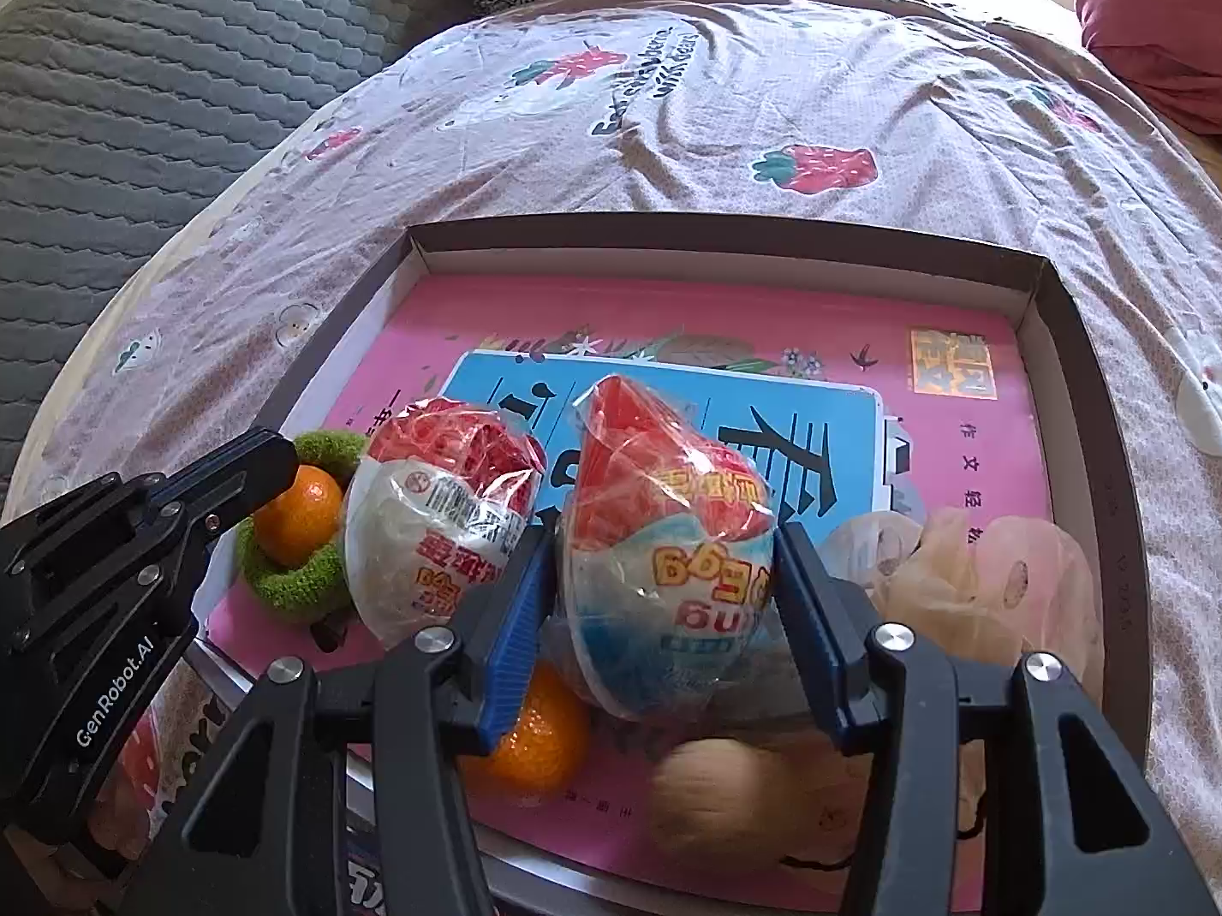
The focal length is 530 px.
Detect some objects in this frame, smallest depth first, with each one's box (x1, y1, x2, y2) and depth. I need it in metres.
clear plastic bag: [873, 509, 1104, 830]; 0.084 m
orange tangerine: [462, 662, 591, 795]; 0.092 m
clear plastic bag: [561, 375, 775, 721]; 0.098 m
clear plastic bag: [343, 398, 545, 647]; 0.114 m
shallow cardboard box: [188, 213, 1151, 916]; 0.118 m
green fuzzy ring: [236, 430, 366, 625]; 0.129 m

